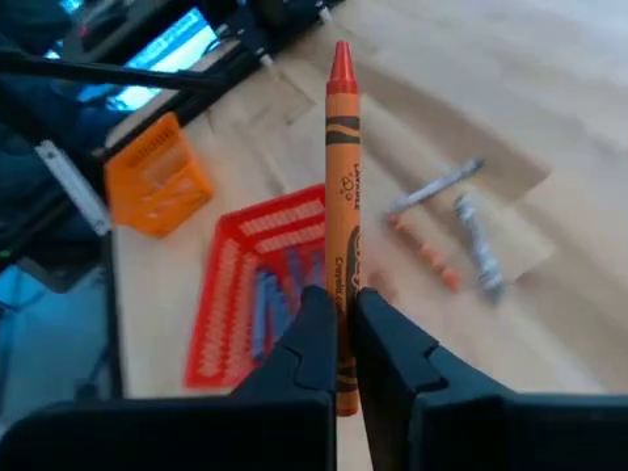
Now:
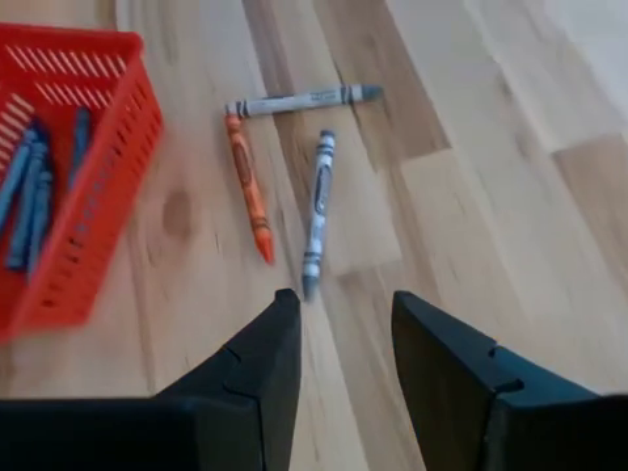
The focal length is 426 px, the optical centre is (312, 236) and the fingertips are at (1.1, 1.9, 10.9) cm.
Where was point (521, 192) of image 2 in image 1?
[622, 178]
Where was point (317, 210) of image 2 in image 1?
[477, 247]
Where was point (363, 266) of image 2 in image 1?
[530, 268]
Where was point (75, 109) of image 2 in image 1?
[283, 249]
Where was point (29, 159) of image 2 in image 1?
[267, 288]
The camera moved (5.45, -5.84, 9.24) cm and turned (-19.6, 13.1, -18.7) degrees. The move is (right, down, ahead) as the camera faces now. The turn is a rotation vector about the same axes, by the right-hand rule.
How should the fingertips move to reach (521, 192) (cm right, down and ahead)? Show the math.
Same point in image 1: (622, 178)
Lens distortion: small
Corrected for the turn = (622, 178) rotated by (19.6, -13.1, 18.7) degrees = (532, 123)
Shift in y = 123 - 192 = -69 px
Pixels from centre = 123 - 236 = -113 px
Depth = (focal length * move down - pixels from centre * move ahead) / shift = (426 * (-5.84) - (-113) * 9.24) / (-69) = (-2487.84 - (-1044.12)) / (-69) = -1443.72 / (-69) = 20.9 cm
Right of the camera = (x - centre x) * depth / focal length = (521 - 312) * 20.9 / 426 = 10.3 cm
Down from the camera = (y - centre y) * depth / focal length = (192 - 236) * 20.9 / 426 = -2.2 cm
Offset = (right, down, depth) - fingertips = (10.3, -2.2, 20.9) - (1.1, 1.9, 10.9) = (9.2, -4.1, 10.0) cm
Would the fingertips close on that exact spot? no
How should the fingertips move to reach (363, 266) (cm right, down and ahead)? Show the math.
Same point in image 1: (530, 268)
Lens distortion: small
Corrected for the turn = (530, 268) rotated by (19.6, -13.1, 18.7) degrees = (423, 174)
Shift in y = 174 - 266 = -92 px
Pixels from centre = 174 - 236 = -62 px
Depth = (focal length * move down - pixels from centre * move ahead) / shift = (426 * (-5.84) - (-62) * 9.24) / (-92) = (-2487.84 - (-572.88)) / (-92) = -1914.96 / (-92) = 20.8 cm
Right of the camera = (x - centre x) * depth / focal length = (363 - 312) * 20.8 / 426 = 2.5 cm
Down from the camera = (y - centre y) * depth / focal length = (266 - 236) * 20.8 / 426 = 1.5 cm
Offset = (right, down, depth) - fingertips = (2.5, 1.5, 20.8) - (1.1, 1.9, 10.9) = (1.4, -0.4, 9.9) cm
Would the fingertips close on that exact spot? no
